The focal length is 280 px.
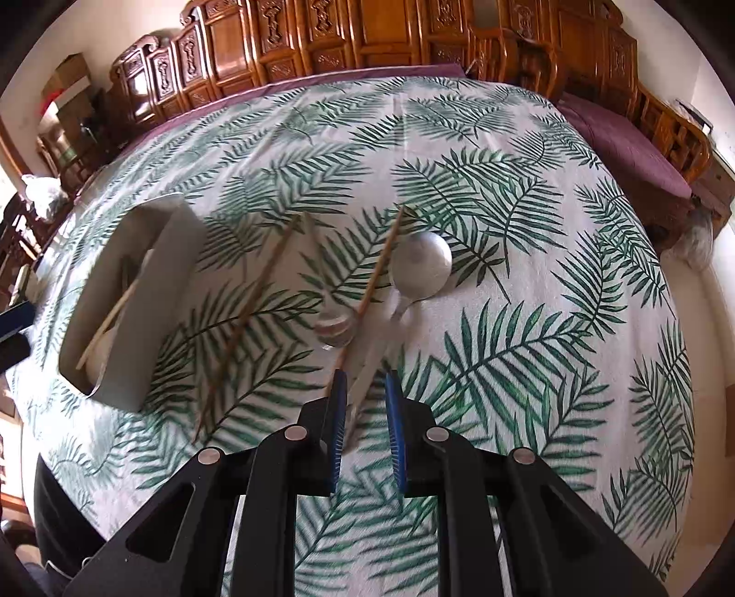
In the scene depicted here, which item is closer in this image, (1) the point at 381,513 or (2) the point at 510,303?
(1) the point at 381,513

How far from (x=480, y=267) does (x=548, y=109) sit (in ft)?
1.494

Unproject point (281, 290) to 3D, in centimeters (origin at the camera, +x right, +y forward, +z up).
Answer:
(-6.5, 21.1, 1.5)

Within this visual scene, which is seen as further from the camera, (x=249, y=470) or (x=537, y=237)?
(x=537, y=237)

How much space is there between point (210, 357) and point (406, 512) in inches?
6.85

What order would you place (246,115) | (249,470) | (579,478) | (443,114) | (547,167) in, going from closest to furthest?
(249,470) < (579,478) < (547,167) < (443,114) < (246,115)

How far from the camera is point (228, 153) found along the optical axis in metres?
0.349

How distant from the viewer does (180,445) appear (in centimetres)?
16.0

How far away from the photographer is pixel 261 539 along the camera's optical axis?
0.041m

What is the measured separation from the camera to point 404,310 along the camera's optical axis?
19.1cm

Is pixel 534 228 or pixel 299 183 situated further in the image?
pixel 299 183

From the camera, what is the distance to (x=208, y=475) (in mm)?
58

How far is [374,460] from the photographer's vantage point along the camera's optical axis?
14.8 centimetres

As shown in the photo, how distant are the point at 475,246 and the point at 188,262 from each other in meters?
0.257

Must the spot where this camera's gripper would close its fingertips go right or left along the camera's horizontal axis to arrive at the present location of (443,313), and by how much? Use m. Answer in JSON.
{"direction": "right", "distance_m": 0.051}

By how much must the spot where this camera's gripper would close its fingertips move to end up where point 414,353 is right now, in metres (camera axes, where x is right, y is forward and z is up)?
(0.029, 0.047, 0.009)

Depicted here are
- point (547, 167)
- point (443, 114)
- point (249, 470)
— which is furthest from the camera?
point (443, 114)

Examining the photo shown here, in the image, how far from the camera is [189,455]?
15.6 cm

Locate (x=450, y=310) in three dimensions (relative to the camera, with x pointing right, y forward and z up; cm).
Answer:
(5.7, 18.7, 0.0)

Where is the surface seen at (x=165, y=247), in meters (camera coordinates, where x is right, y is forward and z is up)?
(-0.173, 0.195, 0.054)

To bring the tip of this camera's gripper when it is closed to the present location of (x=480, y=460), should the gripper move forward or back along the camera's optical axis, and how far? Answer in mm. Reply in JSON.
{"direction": "back", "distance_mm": 62}

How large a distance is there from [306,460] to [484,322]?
0.150 meters

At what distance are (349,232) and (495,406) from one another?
0.173 m

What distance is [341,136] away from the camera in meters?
0.316

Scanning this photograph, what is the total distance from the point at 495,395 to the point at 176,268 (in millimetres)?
273

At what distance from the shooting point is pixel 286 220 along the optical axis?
24.8cm

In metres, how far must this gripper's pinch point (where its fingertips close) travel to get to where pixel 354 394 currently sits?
0.043
